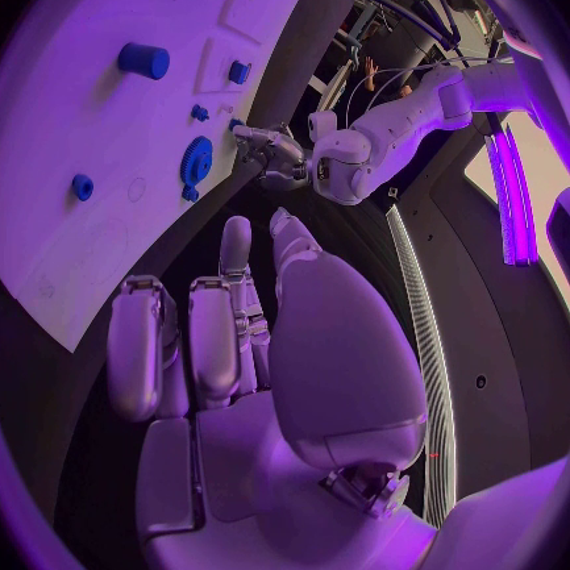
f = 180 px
Input: How far is the spot at (403, 240) from me, looking through this camera?
[A] 5.51 meters
[B] 3.28 meters
[C] 1.95 meters
[D] 9.26 meters
Output: [C]
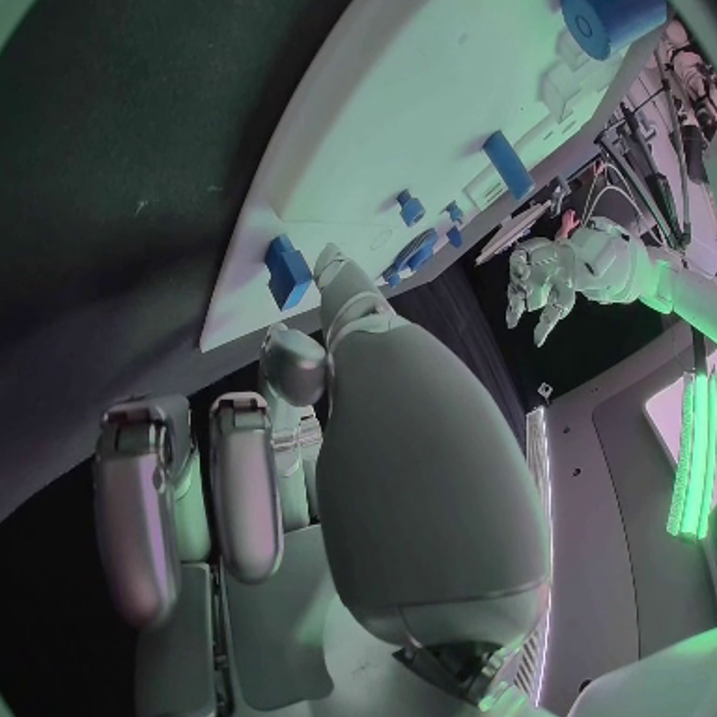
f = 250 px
Input: How far is the spot at (424, 152) from me, looking through this camera?
[A] 0.11 meters
[B] 0.15 meters
Output: [A]
